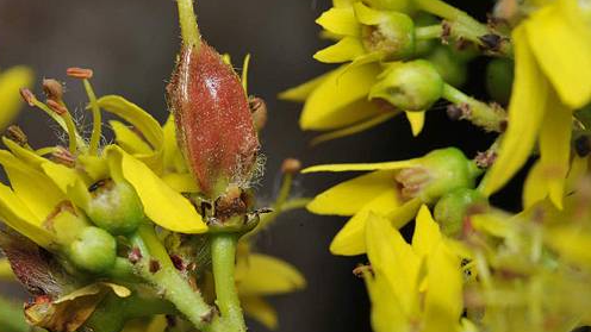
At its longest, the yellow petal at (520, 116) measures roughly 1.0cm.
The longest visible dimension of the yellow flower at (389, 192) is 1.2cm.
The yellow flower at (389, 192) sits 14.1cm from the camera.
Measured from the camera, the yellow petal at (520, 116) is 11.9cm away.
